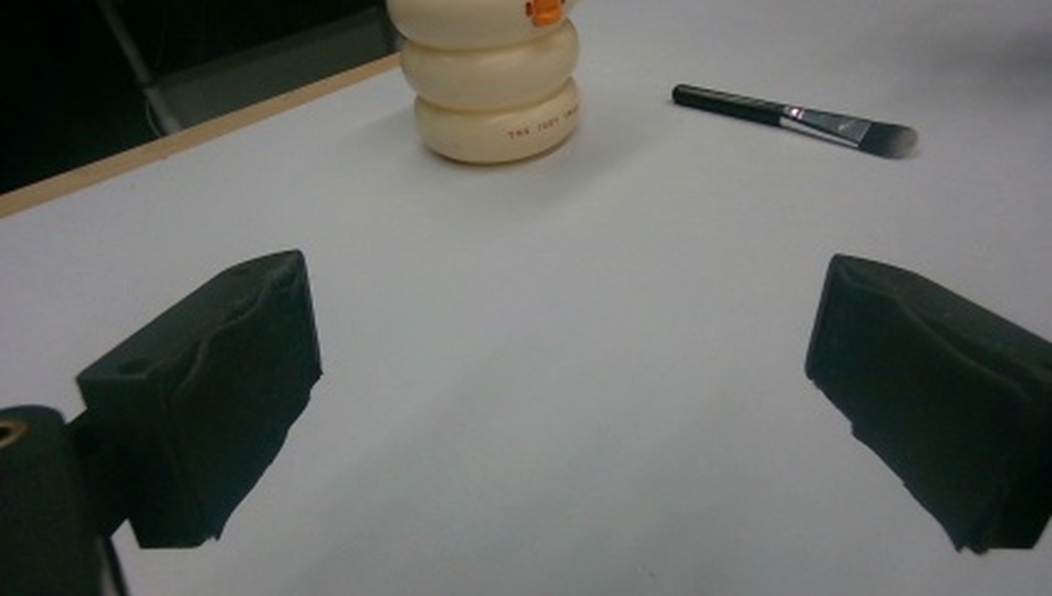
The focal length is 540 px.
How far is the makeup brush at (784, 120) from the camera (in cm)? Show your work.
Physical span ≈ 13.9 cm
Edge pixels: (674, 100), (913, 145)
Span in pixels = sqrt((913 - 674)^2 + (145 - 100)^2) = 243 px
Distance from the camera = focal length * physical span / span in pixels = 540 * 13.9 / 243 = 30.9 cm
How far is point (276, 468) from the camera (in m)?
0.17
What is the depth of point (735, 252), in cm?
23.9
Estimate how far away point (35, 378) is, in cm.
21.5
